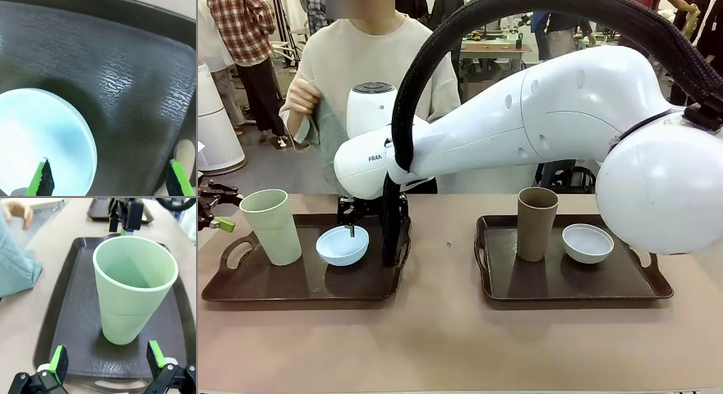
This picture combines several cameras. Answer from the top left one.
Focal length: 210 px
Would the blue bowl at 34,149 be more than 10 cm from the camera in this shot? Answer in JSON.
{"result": true}

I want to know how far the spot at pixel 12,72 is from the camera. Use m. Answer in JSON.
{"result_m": 0.215}

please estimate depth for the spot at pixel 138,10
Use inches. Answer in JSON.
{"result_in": 6.4}

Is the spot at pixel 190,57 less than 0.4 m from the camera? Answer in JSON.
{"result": true}

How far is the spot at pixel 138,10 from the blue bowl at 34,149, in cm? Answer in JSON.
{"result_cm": 14.6}

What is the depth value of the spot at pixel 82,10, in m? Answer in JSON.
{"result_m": 0.185}

